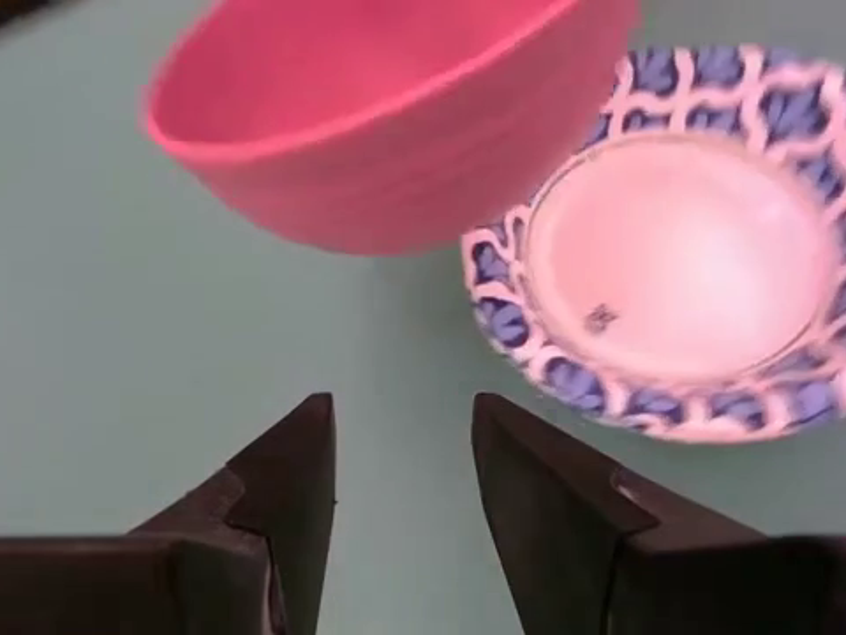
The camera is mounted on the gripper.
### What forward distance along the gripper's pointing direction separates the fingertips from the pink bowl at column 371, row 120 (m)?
Close to 0.045m.

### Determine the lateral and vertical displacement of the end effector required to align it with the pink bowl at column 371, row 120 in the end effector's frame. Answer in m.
It's 0.006m left and 0.054m up.

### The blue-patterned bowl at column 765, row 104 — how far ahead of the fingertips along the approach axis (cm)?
19.6cm forward.

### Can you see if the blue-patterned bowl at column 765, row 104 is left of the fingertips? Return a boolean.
false

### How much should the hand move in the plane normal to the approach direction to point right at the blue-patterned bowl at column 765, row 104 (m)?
The gripper should go 0.189m right and 0.062m up.

